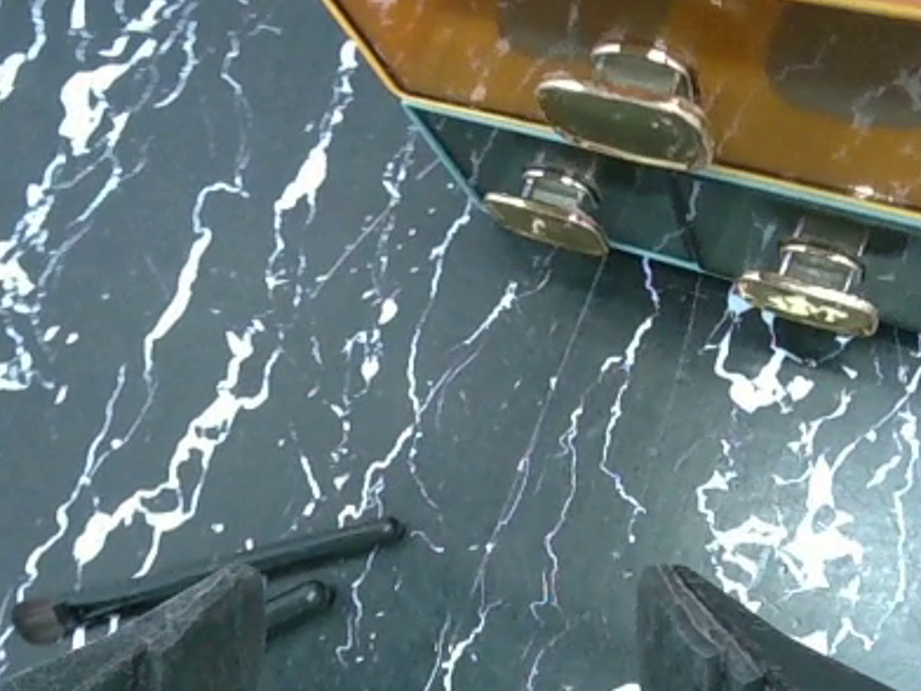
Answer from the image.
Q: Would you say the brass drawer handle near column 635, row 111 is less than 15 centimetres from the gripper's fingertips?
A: yes
